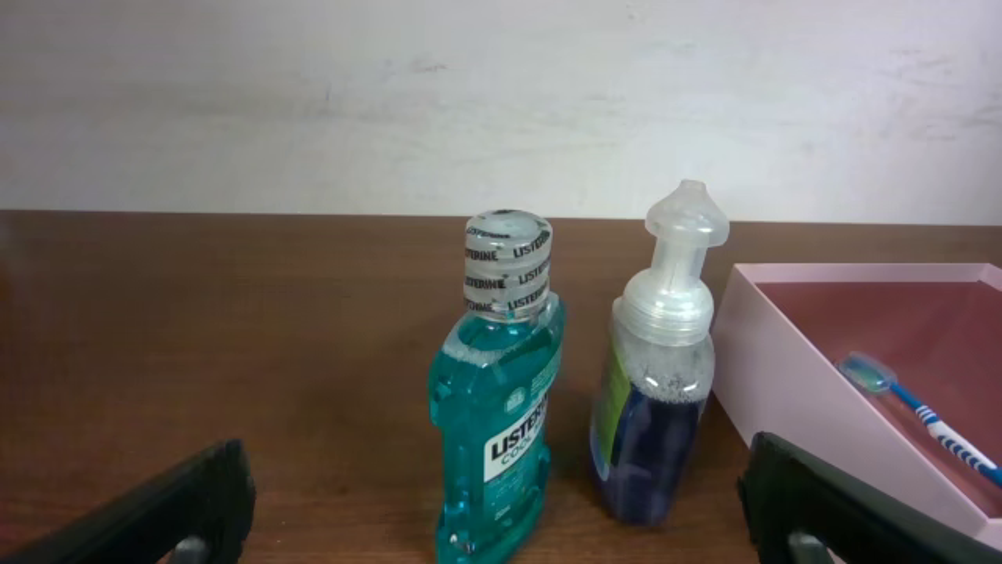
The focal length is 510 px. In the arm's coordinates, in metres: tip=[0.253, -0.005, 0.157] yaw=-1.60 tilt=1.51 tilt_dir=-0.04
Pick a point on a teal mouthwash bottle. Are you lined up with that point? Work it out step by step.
Teal mouthwash bottle: pixel (495, 365)
Going straight down, the gripper lands: below the image
Gap right in the image ≈ 0.001 m
Gap up in the image ≈ 0.077 m
Image right, in the arm's axes = (cos(yaw), sin(yaw)) = (cos(-1.60), sin(-1.60)) = (-0.029, -1.000)
Image up, in the arm's axes = (-sin(yaw), cos(yaw)) = (1.000, -0.029)
Move = gap right × image right + gap up × image up = 0.001 × (-0.029, -1.000) + 0.077 × (1.000, -0.029) = (0.077, -0.003) m
Target = tip + move = (0.253, -0.005) + (0.077, -0.003) = (0.330, -0.008) m
Length of the move = √(0.077² + (-0.003)²) = 0.077 m
Lined up (within 0.02 m)? 0.077 ≥ 0.02, so no
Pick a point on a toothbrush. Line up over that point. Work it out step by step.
Toothbrush: pixel (871, 376)
Going straight down, the gripper lands: below the image
Gap right in the image ≈ 0.288 m
Gap up in the image ≈ 0.230 m
Image right, in the arm's axes = (cos(yaw), sin(yaw)) = (cos(-1.60), sin(-1.60)) = (-0.029, -1.000)
Image up, in the arm's axes = (-sin(yaw), cos(yaw)) = (1.000, -0.029)
Move = gap right × image right + gap up × image up = 0.288 × (-0.029, -1.000) + 0.230 × (1.000, -0.029) = (0.222, -0.295) m
Target = tip + move = (0.253, -0.005) + (0.222, -0.295) = (0.475, -0.300) m
Length of the move = √(0.222² + (-0.295)²) = 0.369 m
Lined up before moving (within 0.02 m)? 0.369 ≥ 0.02, so no
